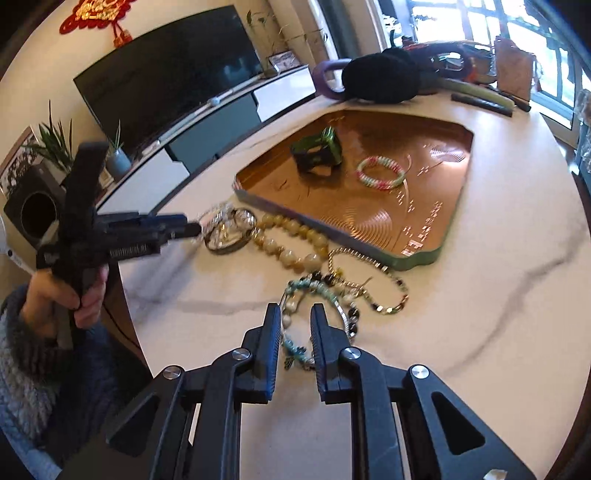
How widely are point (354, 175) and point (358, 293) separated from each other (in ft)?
0.464

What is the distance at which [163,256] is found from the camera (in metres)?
0.260

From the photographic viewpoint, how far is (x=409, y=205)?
185 millimetres

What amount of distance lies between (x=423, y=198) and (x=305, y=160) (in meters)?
0.140

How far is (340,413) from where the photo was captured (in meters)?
0.107

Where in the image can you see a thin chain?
(368,261)

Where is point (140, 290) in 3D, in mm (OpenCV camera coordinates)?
(-193, 50, 236)

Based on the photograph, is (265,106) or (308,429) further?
(265,106)

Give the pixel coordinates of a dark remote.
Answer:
(480, 102)

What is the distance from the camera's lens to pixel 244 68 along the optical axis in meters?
1.114

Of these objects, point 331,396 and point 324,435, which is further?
point 324,435

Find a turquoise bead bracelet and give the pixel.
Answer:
[308, 286]

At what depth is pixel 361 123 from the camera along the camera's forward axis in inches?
12.52

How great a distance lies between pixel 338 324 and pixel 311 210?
0.387 feet

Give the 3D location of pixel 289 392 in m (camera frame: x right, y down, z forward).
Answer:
(-0.003, 0.090, 0.125)

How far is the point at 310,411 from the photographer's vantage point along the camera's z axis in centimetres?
11.3

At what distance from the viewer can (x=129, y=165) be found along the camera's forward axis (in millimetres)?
842

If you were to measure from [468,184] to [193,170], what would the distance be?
122.8 centimetres

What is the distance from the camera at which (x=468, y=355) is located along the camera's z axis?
0.099 metres

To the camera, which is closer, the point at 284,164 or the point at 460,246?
the point at 460,246
